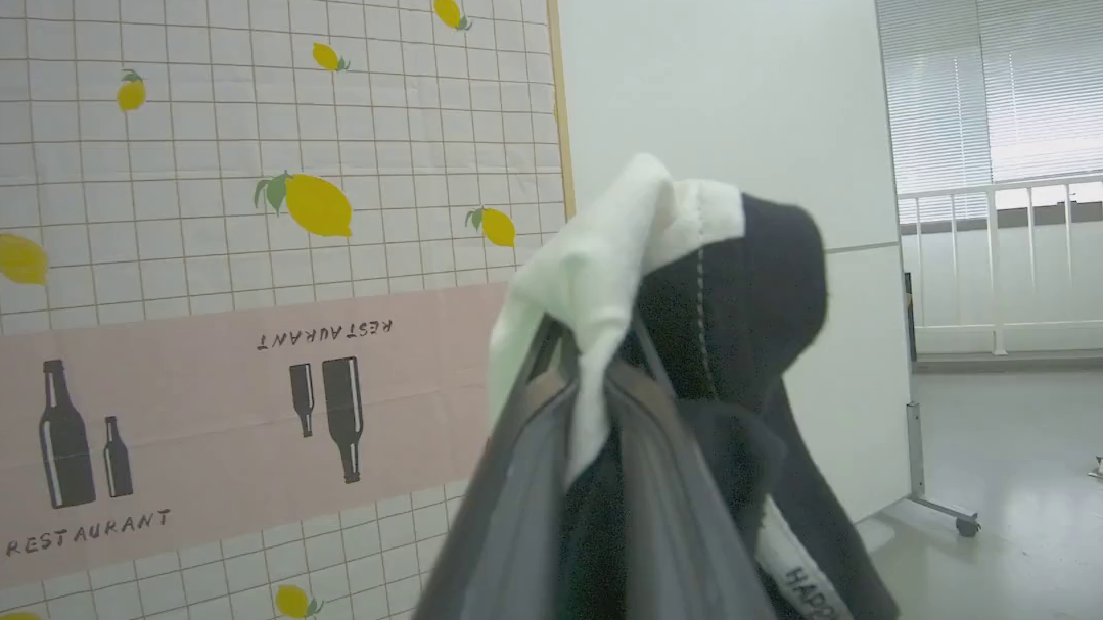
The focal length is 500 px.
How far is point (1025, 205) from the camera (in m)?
2.978
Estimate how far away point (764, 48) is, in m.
1.224
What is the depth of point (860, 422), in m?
1.418
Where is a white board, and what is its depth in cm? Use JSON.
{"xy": [718, 10], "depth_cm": 114.8}
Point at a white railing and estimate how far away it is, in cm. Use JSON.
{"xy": [1030, 281], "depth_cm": 298.5}
